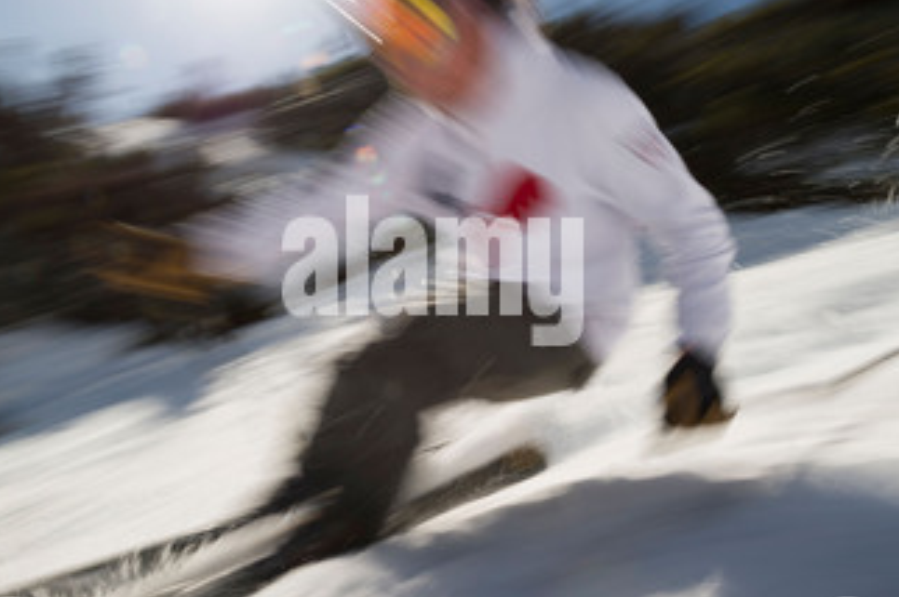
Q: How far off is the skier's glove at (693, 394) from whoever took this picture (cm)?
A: 180.5 centimeters
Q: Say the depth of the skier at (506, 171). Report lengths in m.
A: 1.927 meters
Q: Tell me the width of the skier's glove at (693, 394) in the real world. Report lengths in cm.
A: 13.2 centimeters
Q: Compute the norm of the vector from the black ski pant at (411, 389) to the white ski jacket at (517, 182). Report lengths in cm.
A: 44.9 centimeters
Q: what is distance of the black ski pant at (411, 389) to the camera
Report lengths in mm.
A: 1950 millimeters
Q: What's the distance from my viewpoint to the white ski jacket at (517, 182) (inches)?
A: 75.6 inches
